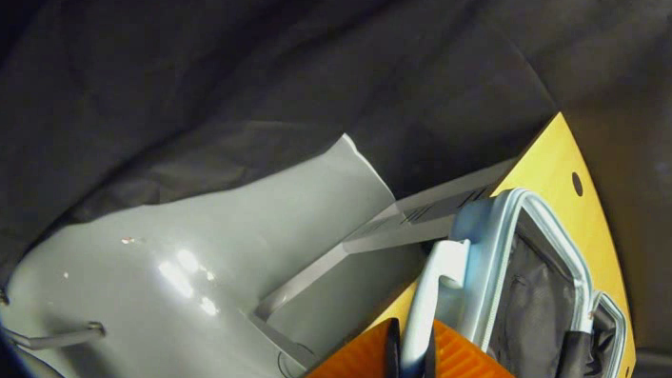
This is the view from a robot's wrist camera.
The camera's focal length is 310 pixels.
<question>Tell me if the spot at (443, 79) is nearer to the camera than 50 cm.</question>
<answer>No.</answer>
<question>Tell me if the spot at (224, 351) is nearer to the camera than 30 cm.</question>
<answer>No.</answer>
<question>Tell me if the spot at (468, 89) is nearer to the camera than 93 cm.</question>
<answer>Yes.</answer>
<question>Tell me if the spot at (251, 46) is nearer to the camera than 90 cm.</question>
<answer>Yes.</answer>
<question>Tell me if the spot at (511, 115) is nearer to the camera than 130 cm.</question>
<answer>Yes.</answer>
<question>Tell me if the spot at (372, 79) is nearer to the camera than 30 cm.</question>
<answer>No.</answer>
